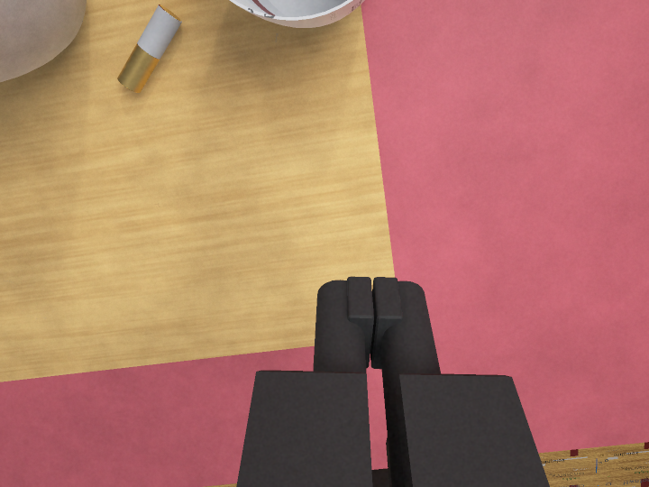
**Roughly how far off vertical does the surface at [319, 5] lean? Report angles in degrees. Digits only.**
90

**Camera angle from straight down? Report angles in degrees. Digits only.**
21

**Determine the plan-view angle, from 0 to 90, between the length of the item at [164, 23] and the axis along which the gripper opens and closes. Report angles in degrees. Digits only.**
51

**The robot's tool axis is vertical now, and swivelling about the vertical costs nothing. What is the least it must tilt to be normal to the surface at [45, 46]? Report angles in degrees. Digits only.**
79

